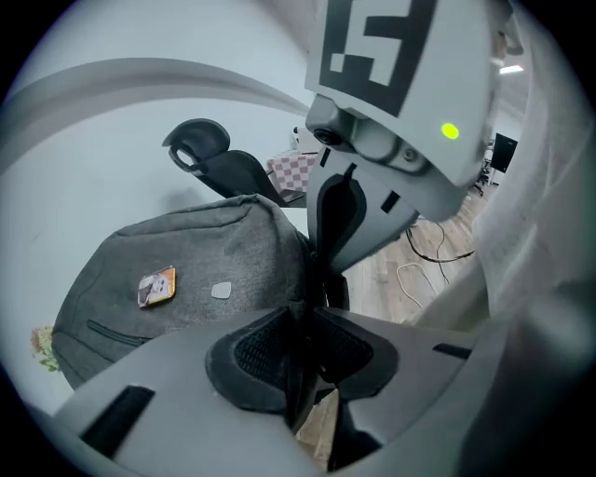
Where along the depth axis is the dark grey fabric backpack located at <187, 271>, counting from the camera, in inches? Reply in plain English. About 5.8 inches.
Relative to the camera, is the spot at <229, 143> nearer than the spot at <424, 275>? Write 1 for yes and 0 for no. 1
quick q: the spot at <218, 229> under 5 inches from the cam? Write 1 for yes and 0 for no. 0
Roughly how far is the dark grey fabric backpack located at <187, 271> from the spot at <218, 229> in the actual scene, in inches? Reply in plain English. ~2.7 inches
